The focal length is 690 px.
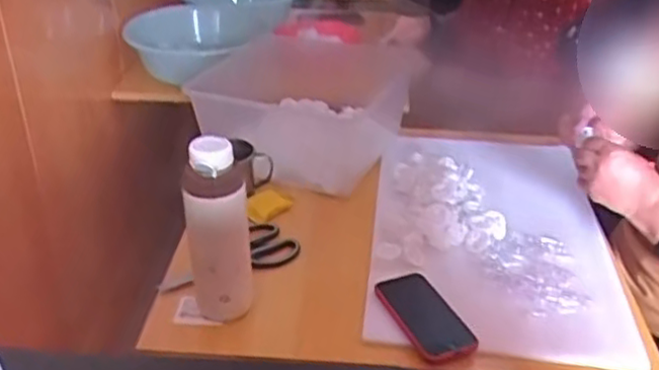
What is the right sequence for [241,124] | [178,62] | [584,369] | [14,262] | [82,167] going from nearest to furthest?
[584,369] < [14,262] < [241,124] < [82,167] < [178,62]

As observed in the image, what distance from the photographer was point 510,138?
1.33 meters

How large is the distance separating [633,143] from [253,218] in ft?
2.18

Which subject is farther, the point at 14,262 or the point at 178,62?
the point at 178,62

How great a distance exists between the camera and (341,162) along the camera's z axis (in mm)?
1134

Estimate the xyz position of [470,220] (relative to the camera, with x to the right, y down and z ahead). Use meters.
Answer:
(0.200, 0.050, 0.990)

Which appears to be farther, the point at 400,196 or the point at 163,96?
the point at 163,96

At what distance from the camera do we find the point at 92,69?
1344 millimetres

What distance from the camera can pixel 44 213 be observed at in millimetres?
1101

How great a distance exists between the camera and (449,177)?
1.05 m

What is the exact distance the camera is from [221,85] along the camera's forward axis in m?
1.41

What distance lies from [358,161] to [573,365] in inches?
19.39

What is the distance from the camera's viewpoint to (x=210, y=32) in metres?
1.52

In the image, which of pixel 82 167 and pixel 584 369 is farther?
pixel 82 167

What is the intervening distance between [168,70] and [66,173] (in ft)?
1.10

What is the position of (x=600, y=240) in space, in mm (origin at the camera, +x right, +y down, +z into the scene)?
(386, 79, 988)

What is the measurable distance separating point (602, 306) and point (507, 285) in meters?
0.12

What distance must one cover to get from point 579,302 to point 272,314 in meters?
0.38

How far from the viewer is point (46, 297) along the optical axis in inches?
42.14

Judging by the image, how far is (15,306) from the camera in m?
1.01

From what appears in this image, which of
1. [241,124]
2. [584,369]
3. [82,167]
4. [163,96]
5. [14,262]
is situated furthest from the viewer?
[163,96]

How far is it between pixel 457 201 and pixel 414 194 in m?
0.07

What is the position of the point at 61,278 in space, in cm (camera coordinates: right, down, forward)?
(-43.8, 15.2, 113.4)
